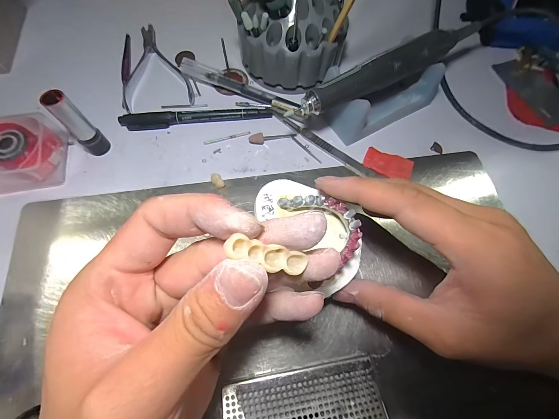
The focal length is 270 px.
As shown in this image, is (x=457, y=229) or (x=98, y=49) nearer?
(x=457, y=229)

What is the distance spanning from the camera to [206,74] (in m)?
0.262

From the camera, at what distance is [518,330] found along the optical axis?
0.125 m

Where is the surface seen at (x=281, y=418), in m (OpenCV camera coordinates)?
(0.001, 0.127, 0.162)

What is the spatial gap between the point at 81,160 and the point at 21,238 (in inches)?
3.01

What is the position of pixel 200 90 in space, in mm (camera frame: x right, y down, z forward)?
(-81, -121, 272)

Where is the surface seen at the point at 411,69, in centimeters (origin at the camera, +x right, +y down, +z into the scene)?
(11.5, -12.2, 23.1)

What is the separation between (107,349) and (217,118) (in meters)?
0.208

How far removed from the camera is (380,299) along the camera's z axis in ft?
0.512

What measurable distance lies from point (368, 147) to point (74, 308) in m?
0.241

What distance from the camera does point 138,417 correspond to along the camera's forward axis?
0.080m

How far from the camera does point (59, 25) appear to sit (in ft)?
1.027

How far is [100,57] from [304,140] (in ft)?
0.921

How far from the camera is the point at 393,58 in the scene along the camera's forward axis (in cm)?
22.0

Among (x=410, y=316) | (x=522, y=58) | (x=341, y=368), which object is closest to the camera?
(x=410, y=316)

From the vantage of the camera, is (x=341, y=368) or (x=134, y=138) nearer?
(x=341, y=368)

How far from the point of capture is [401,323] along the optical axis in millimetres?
150

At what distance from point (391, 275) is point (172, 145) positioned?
219 millimetres

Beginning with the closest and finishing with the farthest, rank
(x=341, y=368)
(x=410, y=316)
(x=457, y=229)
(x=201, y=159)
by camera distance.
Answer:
(x=457, y=229), (x=410, y=316), (x=341, y=368), (x=201, y=159)

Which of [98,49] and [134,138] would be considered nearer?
[134,138]

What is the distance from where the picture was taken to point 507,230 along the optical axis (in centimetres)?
12.6

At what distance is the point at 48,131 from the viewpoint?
21.8 cm
